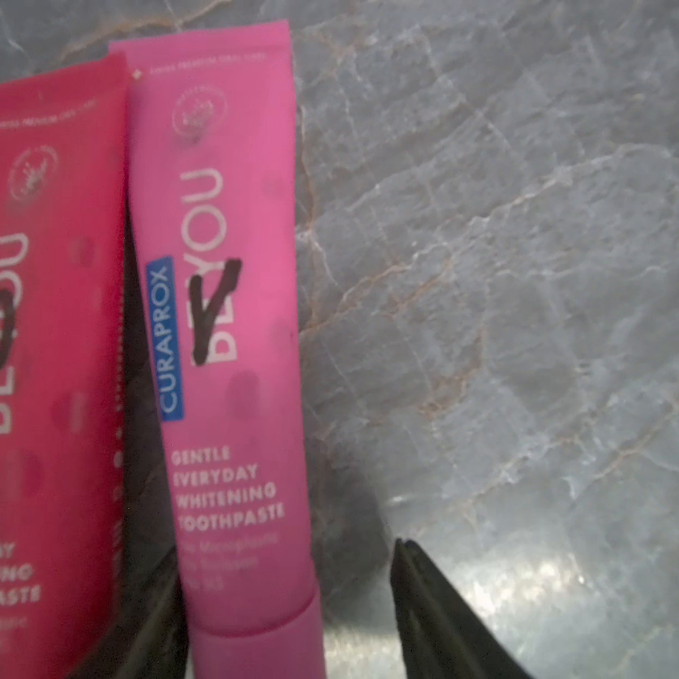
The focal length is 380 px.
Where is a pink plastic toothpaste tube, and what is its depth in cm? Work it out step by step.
Position in the image: (212, 104)
Opposite edges: (151, 366), (298, 350)
Size in pixels = √((298 - 151)² + (366 - 350)²) = 148 px
Actual size ≈ 3.1 cm
Distance = focal length × actual size / size in pixels = 380 × 3.1 / 148 = 8.0 cm
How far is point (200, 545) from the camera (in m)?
0.07
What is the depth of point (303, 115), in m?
0.10
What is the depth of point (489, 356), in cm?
10.4
